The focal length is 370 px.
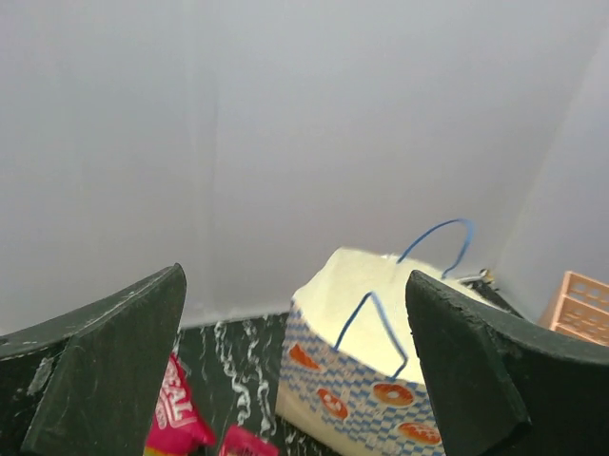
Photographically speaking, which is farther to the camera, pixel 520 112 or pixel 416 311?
pixel 520 112

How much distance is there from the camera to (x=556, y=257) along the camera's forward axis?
2.906ft

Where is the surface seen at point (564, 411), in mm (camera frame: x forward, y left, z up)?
(60, -43, -30)

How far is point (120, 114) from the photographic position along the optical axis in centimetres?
57.8

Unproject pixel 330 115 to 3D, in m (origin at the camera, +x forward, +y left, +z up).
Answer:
(0.686, -0.061, 0.212)

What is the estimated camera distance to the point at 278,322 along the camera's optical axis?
2.725ft

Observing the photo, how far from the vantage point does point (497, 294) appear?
3.275ft

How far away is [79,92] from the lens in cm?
54.4

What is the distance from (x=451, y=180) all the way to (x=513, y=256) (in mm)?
330

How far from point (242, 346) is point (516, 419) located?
2.426ft

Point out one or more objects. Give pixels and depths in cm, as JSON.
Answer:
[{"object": "pink-red bag", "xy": [176, 408], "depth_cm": 57.3}, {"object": "paper bag", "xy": [381, 380], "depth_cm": 41.7}]

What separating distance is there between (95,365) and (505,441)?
91 mm

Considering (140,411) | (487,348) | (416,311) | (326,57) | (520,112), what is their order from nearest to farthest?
(487,348) → (140,411) → (416,311) → (326,57) → (520,112)

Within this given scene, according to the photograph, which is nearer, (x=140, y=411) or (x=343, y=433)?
(x=140, y=411)

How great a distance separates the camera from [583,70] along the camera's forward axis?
808 mm

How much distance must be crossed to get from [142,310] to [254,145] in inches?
23.24

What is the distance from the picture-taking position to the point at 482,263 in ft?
3.44

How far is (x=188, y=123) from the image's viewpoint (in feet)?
2.02
